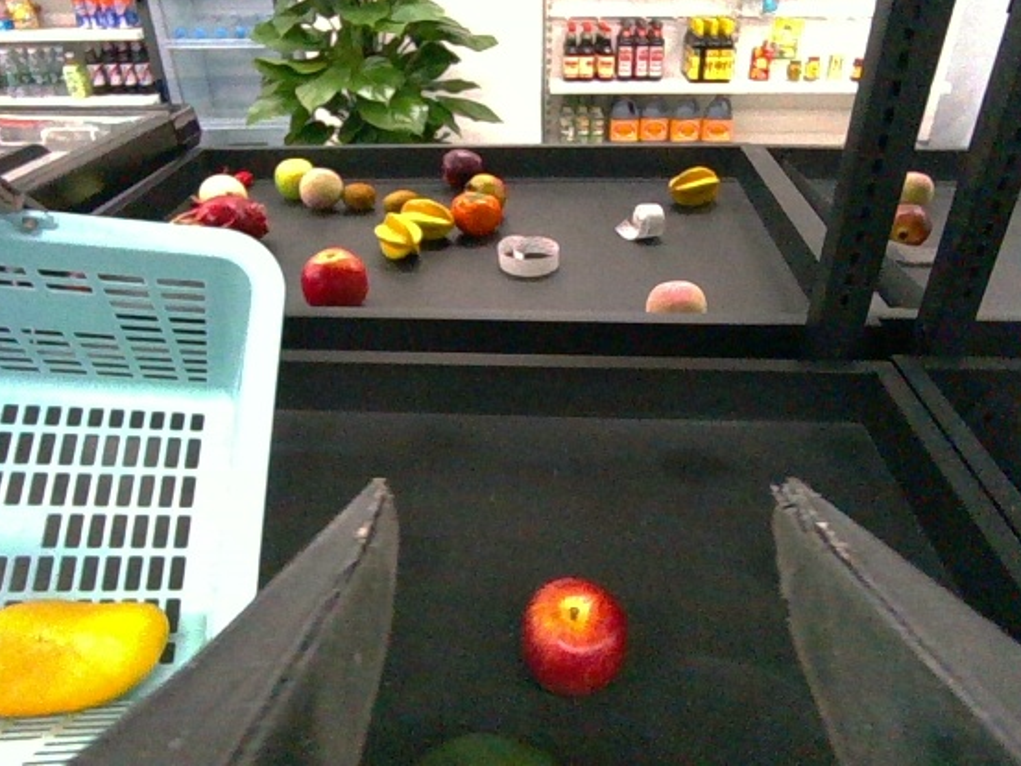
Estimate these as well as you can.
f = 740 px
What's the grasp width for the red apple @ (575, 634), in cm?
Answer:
7.6
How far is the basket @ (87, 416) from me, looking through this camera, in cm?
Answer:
50.2
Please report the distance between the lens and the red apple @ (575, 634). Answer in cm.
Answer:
52.8
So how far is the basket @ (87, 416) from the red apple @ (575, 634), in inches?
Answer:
14.7
